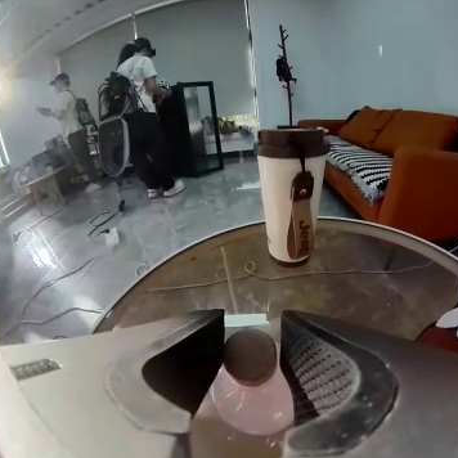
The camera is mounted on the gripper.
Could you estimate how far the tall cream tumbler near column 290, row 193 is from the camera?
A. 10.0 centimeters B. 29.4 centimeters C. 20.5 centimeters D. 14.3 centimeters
C
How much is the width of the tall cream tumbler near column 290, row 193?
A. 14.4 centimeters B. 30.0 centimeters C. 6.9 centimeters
C
